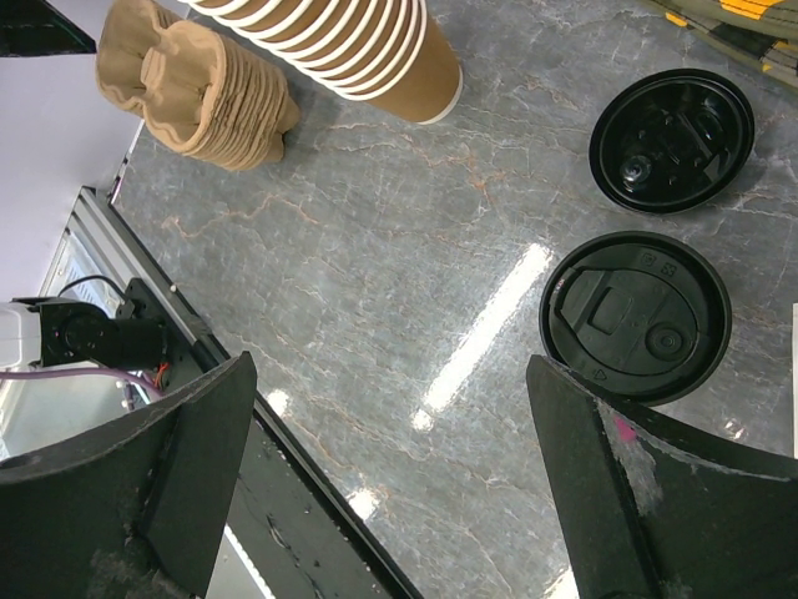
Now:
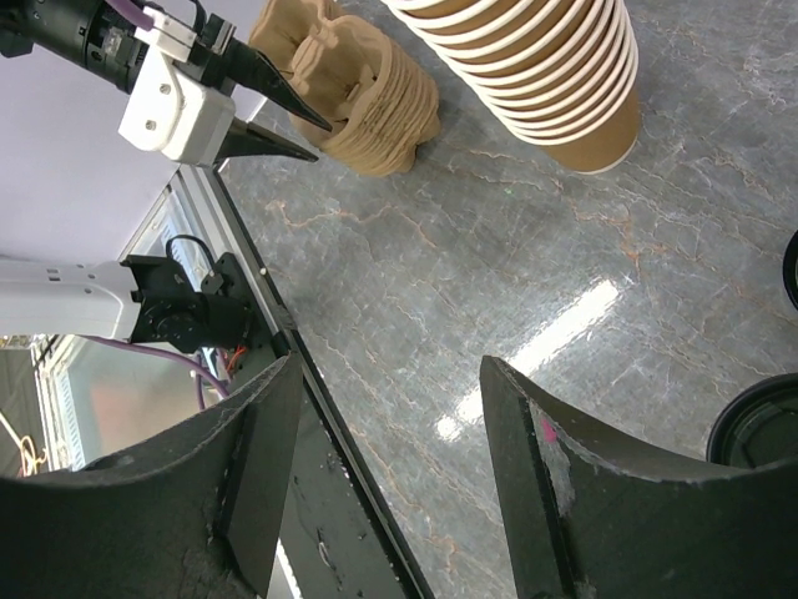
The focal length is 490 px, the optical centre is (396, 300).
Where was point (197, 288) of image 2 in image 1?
[111, 317]
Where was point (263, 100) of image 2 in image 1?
[141, 124]
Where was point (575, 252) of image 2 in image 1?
[433, 196]
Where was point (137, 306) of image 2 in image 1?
[38, 340]
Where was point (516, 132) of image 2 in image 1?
[340, 93]
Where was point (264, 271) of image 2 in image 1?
[174, 288]
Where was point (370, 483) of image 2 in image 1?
[307, 459]
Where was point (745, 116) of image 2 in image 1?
[542, 43]
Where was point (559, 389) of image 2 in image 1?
[446, 322]
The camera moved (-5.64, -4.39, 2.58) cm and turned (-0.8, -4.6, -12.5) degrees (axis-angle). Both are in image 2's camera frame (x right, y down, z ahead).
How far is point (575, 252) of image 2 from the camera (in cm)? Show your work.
Match in image 1: (433, 196)
Lens distortion: small
Corrected for the turn = (433, 196) rotated by (0.8, 4.6, 12.5) degrees = (496, 203)
Parallax in x = 496 − 575 = -79 px
Pixels from centre = 496 − 396 = 100 px
Depth = (focal length × move right − pixels from centre × move ahead) / parallax = (490 × (-5.64) − 100 × 2.58) / (-79) = (-2763.6 − 258) / (-79) = -3021.6 / (-79) = 38.2 cm
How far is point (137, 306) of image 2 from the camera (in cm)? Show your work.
Match in image 1: (38, 340)
Lens distortion: small
Corrected for the turn = (38, 340) rotated by (0.8, 4.6, 12.5) degrees = (95, 261)
Parallax in y = 261 − 306 = -45 px
Pixels from centre = 261 − 300 = -39 px
Depth = (focal length × move down − pixels from centre × move ahead) / parallax = (490 × (-4.39) − (-39) × 2.58) / (-45) = (-2151.1 − (-100.62)) / (-45) = -2050.48 / (-45) = 45.6 cm
